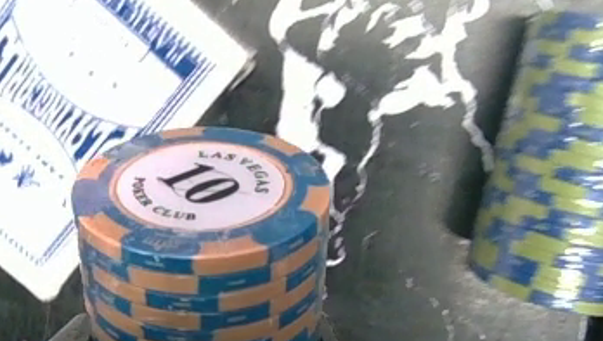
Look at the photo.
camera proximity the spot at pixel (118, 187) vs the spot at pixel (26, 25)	the spot at pixel (118, 187)
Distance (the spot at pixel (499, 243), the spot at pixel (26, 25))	13.4 cm
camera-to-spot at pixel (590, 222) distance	17.7 cm
